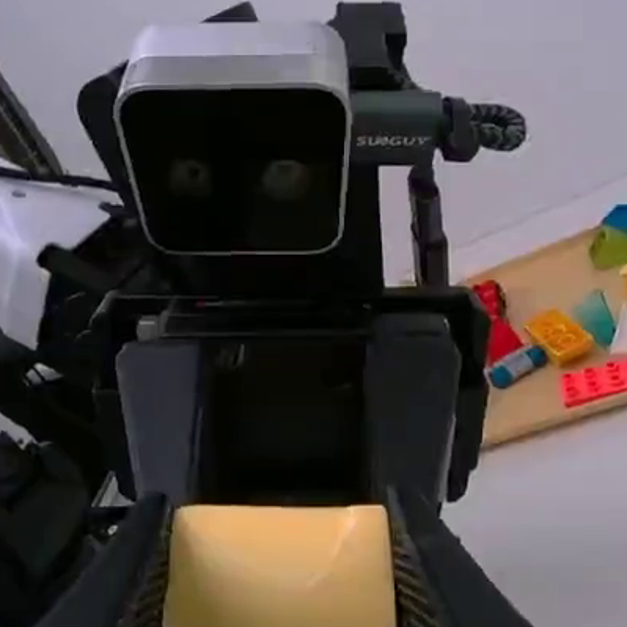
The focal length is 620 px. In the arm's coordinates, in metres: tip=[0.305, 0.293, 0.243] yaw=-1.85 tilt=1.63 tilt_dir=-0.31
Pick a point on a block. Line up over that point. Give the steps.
Block: at (282, 593)
Where the gripper would land: (287, 525)
Gap right in the picture ≈ -0.002 m
Gap up in the picture ≈ -0.012 m
Picture right, in the arm's axes = (cos(yaw), sin(yaw)) = (cos(-1.85), sin(-1.85)) = (-0.276, -0.961)
Picture up, in the arm's axes = (-sin(yaw), cos(yaw)) = (0.961, -0.276)
Move = gap right × picture right + gap up × picture up = -0.002 × (-0.276, -0.961) + (-0.012) × (0.961, -0.276) = (-0.011, 0.005) m
Target = tip + move = (0.305, 0.293) + (-0.011, 0.005) = (0.294, 0.298) m
Length of the move = √((-0.011)² + 0.005²) = 0.012 m
Lined up before moving (within 0.02 m)? 0.012 < 0.02, so yes
